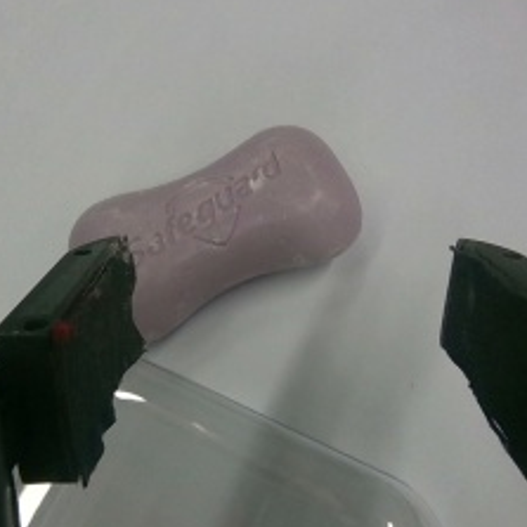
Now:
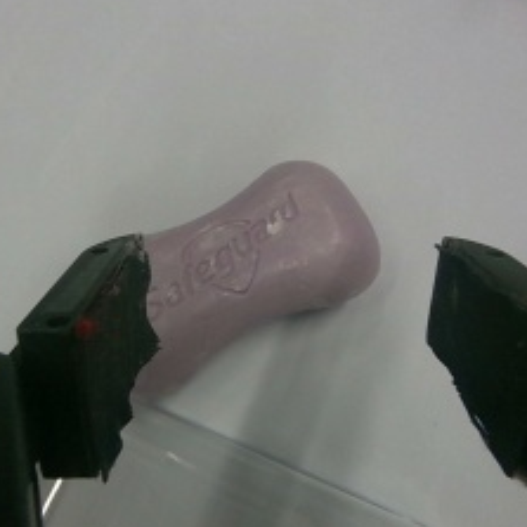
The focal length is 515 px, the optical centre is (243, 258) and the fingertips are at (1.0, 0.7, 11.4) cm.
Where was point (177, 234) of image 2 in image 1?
[162, 189]
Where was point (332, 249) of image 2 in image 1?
[312, 205]
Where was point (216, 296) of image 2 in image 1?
[197, 247]
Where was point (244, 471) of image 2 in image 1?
[240, 430]
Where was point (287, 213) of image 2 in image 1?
[269, 171]
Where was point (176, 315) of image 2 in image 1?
[156, 264]
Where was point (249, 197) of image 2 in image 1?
[233, 157]
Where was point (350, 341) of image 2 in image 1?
[333, 300]
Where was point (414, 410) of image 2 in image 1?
[394, 368]
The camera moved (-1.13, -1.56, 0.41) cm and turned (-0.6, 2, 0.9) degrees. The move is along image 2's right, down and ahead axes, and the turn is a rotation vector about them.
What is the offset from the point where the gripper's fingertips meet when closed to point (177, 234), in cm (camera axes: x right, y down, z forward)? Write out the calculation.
Same point in image 1: (162, 189)
Lens distortion: small
Without the rotation = (162, 189) rotated by (0.6, -2, -0.9) degrees = (142, 184)
Disparity in y = 184 - 234 = -50 px
Pixels from centre = 184 - 258 = -74 px
Depth = (focal length × move down - pixels from centre × move ahead) / disparity = (515 × (-1.56) - (-74) × 0.41) / (-50) = (-803.4 - (-30.34)) / (-50) = -773.06 / (-50) = 15.5 cm
Right of the camera = (x - centre x) × depth / focal length = (177 - 243) × 15.5 / 515 = -2.0 cm
Down from the camera = (y - centre y) × depth / focal length = (234 - 258) × 15.5 / 515 = -0.7 cm
From the fingertips = (right, down, depth) - fingertips = (-2.0, -0.7, 15.5) - (1.0, 0.7, 11.4) = (-3.0, -1.4, 4.1) cm
Between the fingers? no
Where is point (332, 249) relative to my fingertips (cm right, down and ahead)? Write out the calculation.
Same point in image 1: (312, 205)
Lens distortion: small
Without the rotation = (312, 205) rotated by (0.6, -2, -0.9) degrees = (293, 199)
Disparity in y = 199 - 249 = -50 px
Pixels from centre = 199 - 258 = -59 px
Depth = (focal length × move down - pixels from centre × move ahead) / disparity = (515 × (-1.56) - (-59) × 0.41) / (-50) = (-803.4 - (-24.19)) / (-50) = -779.21 / (-50) = 15.6 cm
Right of the camera = (x - centre x) × depth / focal length = (332 - 243) × 15.6 / 515 = 2.7 cm
Down from the camera = (y - centre y) × depth / focal length = (249 - 258) × 15.6 / 515 = -0.3 cm
From the fingertips = (right, down, depth) - fingertips = (2.7, -0.3, 15.6) - (1.0, 0.7, 11.4) = (1.7, -1.0, 4.2) cm
Between the fingers? no
